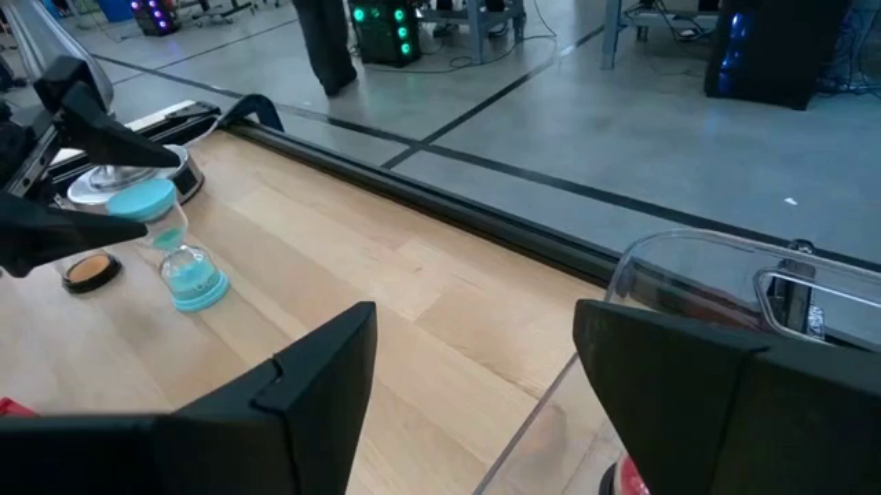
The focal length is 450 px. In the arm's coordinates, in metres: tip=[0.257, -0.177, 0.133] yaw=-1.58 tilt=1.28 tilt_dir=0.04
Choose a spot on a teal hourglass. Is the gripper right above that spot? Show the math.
Teal hourglass: at (175, 248)
Where the gripper would land: below the picture
Gap right in the picture ≈ -0.228 m
Gap up in the picture ≈ 0.188 m
Picture right, in the arm's axes = (cos(yaw), sin(yaw)) = (cos(-1.58), sin(-1.58)) = (-0.009, -1.000)
Picture up, in the arm's axes = (-sin(yaw), cos(yaw)) = (1.000, -0.009)
Move = gap right · picture right + gap up · picture up = -0.228 · (-0.009, -1.000) + 0.188 · (1.000, -0.009) = (0.190, 0.226) m
Target = tip + move = (0.257, -0.177) + (0.190, 0.226) = (0.447, 0.049) m
Length of the move = √(0.190² + 0.226²) = 0.295 m
Lined up (within 0.02 m)? 0.295 ≥ 0.02, so no
